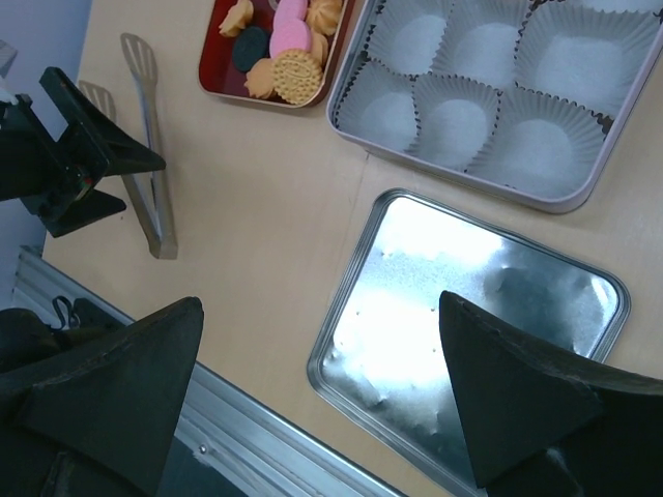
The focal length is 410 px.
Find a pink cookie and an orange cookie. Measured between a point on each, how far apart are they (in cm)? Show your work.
Pink cookie: pixel (293, 35), depth ≈ 35.7 cm
Orange cookie: pixel (295, 69), depth ≈ 35.2 cm
Difference across the image ≈ 3.3 cm
Depth difference = 35.7 - 35.2 = 0.5 cm
Total distance = sqrt(difference across the image^2 + depth difference^2) = sqrt(3.3^2 + 0.5^2) = 3.3 cm
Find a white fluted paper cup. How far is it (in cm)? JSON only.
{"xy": [578, 54], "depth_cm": 26.3}
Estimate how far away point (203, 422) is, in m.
0.434
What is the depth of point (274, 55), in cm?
36.8
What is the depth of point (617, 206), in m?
0.255
